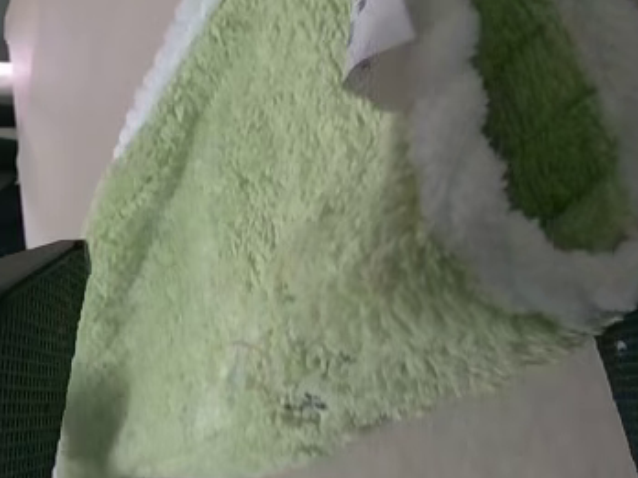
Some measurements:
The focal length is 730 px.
How far is the point at x=481, y=92 located from the point at x=505, y=466? (Unit: centimetres) Answer: 6.6 cm
depth from camera for the point at x=44, y=288
(Unit: centimetres) Answer: 8.4 cm
In this picture, how far from the camera is the point at x=563, y=90? (Unit: centimetres) Answer: 8.5 cm
How far is the point at x=101, y=442 from where the picture was taken? (Unit: centimetres) Answer: 31.1 cm
